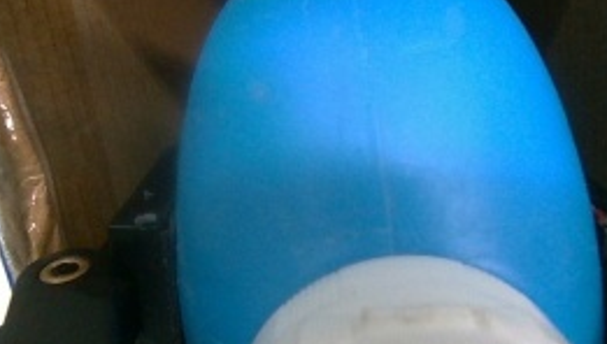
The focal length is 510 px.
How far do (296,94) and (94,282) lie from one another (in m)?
0.04

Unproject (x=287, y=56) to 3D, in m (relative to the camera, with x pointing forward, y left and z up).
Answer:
(0.070, 0.002, 0.016)

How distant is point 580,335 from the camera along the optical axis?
0.07 meters

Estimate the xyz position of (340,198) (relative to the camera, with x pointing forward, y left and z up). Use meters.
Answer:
(0.067, -0.005, -0.003)

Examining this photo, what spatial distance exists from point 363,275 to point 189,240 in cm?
2.7

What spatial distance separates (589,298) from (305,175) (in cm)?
4.4

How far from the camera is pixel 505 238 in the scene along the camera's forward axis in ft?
0.22

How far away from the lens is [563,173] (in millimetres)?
73

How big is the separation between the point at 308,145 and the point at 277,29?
1.8 cm

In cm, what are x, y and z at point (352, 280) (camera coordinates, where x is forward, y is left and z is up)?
(6.2, -0.6, -1.3)

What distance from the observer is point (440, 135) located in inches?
2.64

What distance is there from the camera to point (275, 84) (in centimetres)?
7.0

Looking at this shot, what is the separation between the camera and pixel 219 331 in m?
0.07

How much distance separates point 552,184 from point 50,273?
70 millimetres

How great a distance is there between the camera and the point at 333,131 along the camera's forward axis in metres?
0.07

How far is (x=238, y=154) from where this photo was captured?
0.07 metres

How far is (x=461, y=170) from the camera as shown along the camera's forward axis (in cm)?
6.7
